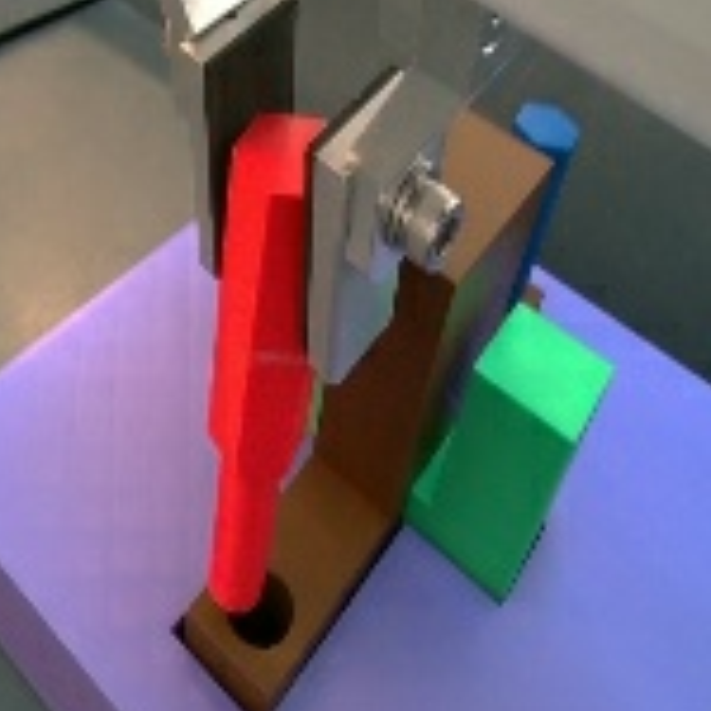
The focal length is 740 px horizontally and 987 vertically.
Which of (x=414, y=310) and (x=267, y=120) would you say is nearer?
(x=267, y=120)

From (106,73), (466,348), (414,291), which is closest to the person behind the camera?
(414,291)

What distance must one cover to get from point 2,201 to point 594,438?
30.3 centimetres

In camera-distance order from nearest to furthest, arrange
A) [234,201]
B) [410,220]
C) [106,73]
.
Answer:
[410,220] < [234,201] < [106,73]

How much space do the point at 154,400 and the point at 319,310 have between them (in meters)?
0.14

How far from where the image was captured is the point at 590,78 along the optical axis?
38.3 centimetres

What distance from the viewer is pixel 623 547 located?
0.26 metres

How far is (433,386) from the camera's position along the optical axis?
0.20m

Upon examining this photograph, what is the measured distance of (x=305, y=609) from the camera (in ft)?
0.67

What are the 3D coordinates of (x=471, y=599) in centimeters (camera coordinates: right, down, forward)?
(3.5, 5.7, 23.1)

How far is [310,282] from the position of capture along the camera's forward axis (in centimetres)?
12.8

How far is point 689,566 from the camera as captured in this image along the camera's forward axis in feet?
0.84

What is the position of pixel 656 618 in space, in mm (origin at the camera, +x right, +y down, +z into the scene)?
(94, 62, 242)

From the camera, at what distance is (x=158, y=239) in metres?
0.38

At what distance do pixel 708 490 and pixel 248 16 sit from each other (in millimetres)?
224

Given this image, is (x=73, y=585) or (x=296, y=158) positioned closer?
(x=296, y=158)

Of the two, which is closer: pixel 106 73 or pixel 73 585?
pixel 73 585

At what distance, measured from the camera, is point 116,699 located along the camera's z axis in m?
0.19

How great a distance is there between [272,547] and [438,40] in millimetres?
135

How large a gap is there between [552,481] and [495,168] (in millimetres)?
67

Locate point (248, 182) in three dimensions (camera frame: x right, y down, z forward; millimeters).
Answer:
(-18, -22, 126)

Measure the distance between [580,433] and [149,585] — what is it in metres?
0.12

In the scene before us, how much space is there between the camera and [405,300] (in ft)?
0.63
